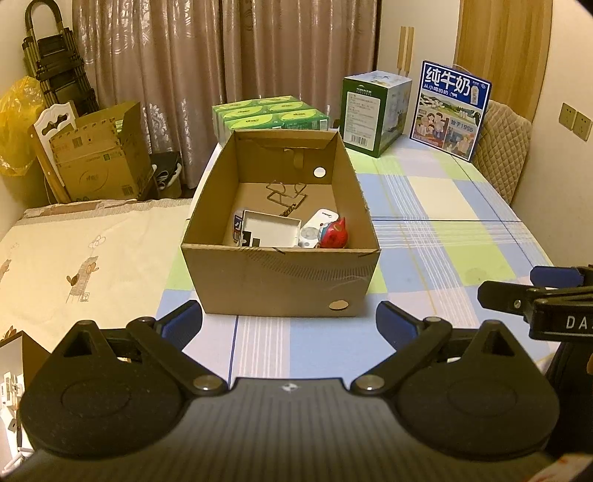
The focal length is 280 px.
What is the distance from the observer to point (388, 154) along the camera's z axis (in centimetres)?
73.7

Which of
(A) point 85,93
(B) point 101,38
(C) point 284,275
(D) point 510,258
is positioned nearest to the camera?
(C) point 284,275

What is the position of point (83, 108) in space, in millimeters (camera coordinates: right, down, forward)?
(-1345, -829, 1289)

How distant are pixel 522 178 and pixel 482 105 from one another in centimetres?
57.5

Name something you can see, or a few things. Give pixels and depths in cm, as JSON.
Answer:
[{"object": "red toy", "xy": [333, 237], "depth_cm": 40.0}, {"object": "checked tablecloth", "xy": [437, 237], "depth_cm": 49.0}, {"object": "open cardboard box", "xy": [281, 285], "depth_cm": 31.5}, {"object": "white box lid", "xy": [272, 231], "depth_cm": 40.0}, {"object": "blue milk carton", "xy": [450, 109], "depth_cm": 68.5}, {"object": "green carton", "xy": [374, 111], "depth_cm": 63.7}]

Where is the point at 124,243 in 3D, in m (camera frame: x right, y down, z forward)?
(-0.578, 0.026, 0.846)

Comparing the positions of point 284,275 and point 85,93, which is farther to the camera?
point 85,93

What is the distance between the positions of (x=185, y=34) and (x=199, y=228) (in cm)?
149.9

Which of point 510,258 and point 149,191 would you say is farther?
point 149,191

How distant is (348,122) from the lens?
0.702m

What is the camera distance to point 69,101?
3.268ft

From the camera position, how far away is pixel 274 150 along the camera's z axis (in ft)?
1.802

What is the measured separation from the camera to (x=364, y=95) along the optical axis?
0.625 m

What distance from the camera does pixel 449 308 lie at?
0.370m

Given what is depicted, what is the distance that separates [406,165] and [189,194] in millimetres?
1540

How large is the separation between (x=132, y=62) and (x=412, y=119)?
5.242ft

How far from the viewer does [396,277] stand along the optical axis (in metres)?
0.419

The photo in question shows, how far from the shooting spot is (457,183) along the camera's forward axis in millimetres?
645
